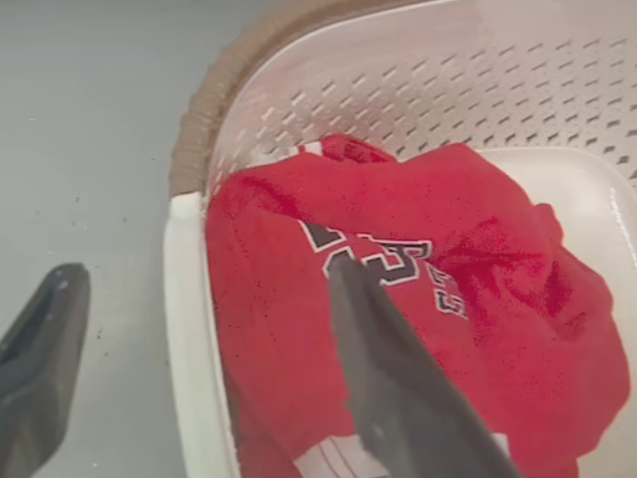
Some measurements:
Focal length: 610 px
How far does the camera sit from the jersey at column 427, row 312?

21.0 cm

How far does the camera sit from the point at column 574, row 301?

25.6 cm

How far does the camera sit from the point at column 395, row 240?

23.0 cm

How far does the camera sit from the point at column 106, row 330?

30.5 cm

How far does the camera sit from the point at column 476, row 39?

24.2 cm

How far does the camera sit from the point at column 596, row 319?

25.5 cm

